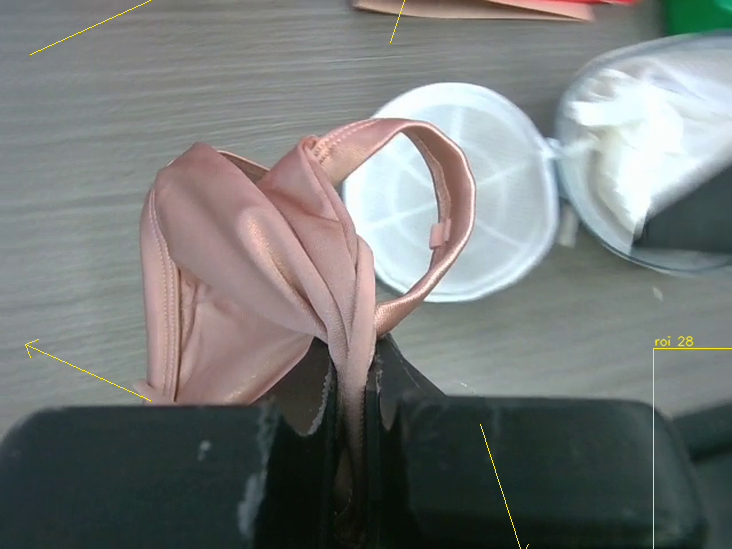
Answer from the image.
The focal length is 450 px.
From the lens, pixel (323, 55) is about 36.5 centimetres away.
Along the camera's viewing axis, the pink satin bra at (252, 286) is 12.5 centimetres out.
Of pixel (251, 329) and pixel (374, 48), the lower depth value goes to pixel (251, 329).
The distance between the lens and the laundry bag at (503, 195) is 34.1 centimetres.
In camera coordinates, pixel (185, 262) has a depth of 14.5 centimetres.
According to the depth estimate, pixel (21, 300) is 28.4 centimetres from the camera.
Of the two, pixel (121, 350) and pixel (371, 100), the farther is pixel (371, 100).
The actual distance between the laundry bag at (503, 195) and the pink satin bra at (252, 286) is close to 26.3 centimetres.
